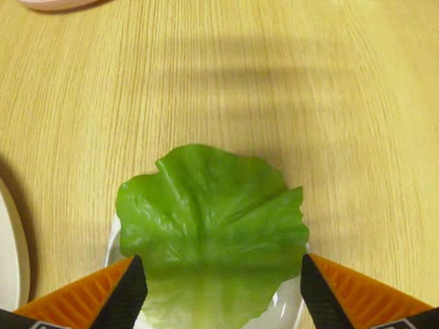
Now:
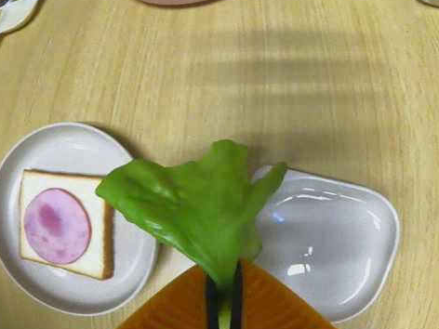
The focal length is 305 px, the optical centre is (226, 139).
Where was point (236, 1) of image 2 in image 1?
[126, 1]
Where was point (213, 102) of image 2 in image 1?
[86, 111]
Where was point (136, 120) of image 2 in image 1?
[9, 135]
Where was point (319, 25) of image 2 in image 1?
[212, 20]
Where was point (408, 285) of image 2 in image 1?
hidden
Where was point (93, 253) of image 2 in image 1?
out of view
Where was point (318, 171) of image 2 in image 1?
hidden
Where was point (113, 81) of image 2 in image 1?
out of view
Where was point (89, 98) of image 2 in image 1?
out of view
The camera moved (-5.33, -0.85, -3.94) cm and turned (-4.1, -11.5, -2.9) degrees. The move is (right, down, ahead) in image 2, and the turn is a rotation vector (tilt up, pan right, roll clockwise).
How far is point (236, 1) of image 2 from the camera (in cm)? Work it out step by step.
Same point in image 1: (126, 1)
Lens distortion: too large to triangulate
Depth ≈ 32.6 cm
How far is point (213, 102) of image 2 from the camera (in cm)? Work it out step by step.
Same point in image 1: (86, 111)
Lens distortion: too large to triangulate
Depth ≈ 29.0 cm
